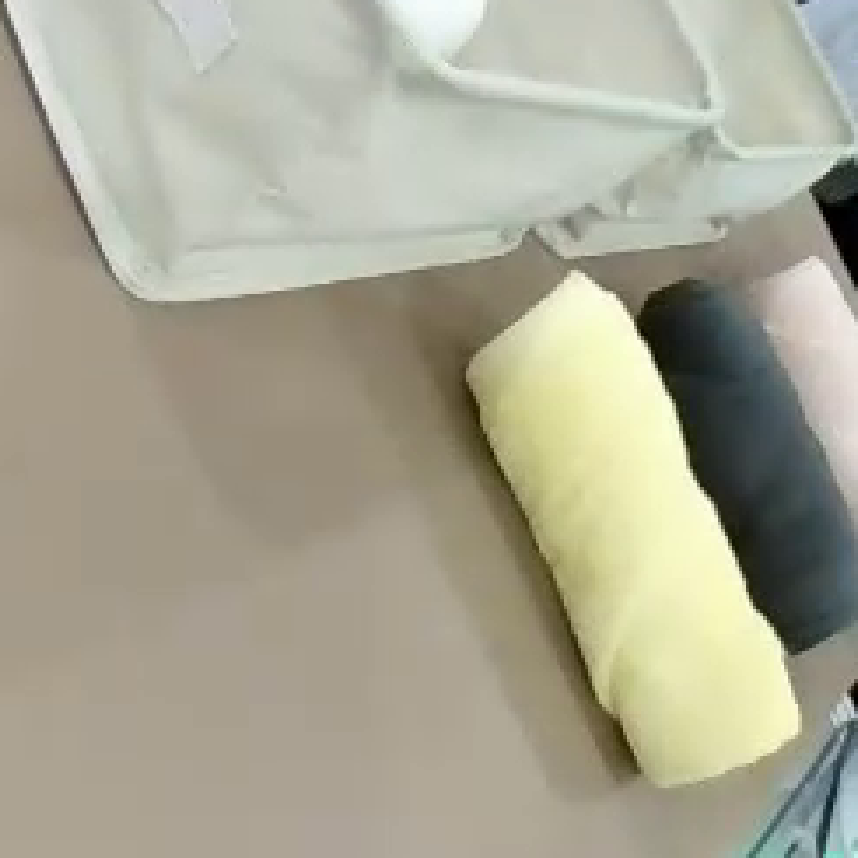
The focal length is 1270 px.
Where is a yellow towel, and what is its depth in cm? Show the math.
Location: (579, 421)
Endpoints: (529, 317), (731, 767)
Size in pixels = sqrt((731 - 529)^2 + (767 - 317)^2) = 493 px
Physical size: about 20.8 cm
Depth = focal length * physical size / size in pixels = 1270 * 20.8 / 493 = 53.6 cm
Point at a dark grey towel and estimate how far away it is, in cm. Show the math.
Location: (758, 457)
Endpoints: (680, 286), (835, 631)
Size in pixels = sqrt((835 - 680)^2 + (631 - 286)^2) = 378 px
Physical size: about 20.5 cm
Depth = focal length * physical size / size in pixels = 1270 * 20.5 / 378 = 68.9 cm
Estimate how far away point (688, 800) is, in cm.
59.9
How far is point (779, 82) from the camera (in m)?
0.854
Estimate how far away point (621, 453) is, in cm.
52.9
